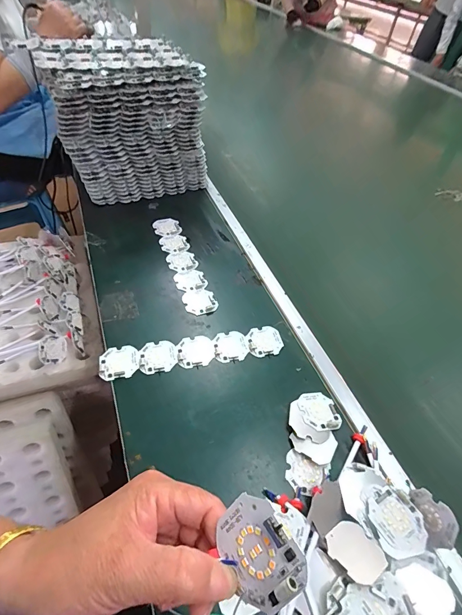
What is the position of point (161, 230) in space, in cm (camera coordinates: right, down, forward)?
(-12.5, -13.7, 61.1)

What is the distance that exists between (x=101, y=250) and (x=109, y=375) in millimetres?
248

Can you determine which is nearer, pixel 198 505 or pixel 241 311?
pixel 198 505

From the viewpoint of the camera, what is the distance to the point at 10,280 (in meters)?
0.664

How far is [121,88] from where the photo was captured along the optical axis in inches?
20.91

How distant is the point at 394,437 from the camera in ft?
2.549

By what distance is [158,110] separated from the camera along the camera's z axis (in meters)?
0.565

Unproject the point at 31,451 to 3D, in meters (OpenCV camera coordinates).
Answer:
(-0.348, 0.252, 0.596)

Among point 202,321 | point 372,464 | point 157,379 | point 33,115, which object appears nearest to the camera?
point 372,464

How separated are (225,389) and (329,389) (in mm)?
132

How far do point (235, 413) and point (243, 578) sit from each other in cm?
22.6

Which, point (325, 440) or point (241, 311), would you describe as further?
point (241, 311)

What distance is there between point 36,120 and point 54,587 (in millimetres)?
1298

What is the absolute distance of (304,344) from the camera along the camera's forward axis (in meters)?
0.470

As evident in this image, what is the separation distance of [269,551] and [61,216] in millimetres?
1168

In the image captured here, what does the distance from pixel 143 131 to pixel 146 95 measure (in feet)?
0.178

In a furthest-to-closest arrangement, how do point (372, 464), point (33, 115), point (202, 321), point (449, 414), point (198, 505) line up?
point (33, 115), point (449, 414), point (202, 321), point (372, 464), point (198, 505)

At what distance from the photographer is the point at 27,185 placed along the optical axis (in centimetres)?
122.7

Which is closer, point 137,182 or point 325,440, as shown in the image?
point 325,440

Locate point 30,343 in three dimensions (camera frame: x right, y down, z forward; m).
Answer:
(-0.335, 0.061, 0.570)

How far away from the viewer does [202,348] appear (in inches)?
17.90

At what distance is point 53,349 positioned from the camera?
1.822ft

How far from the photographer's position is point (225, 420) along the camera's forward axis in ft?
1.290
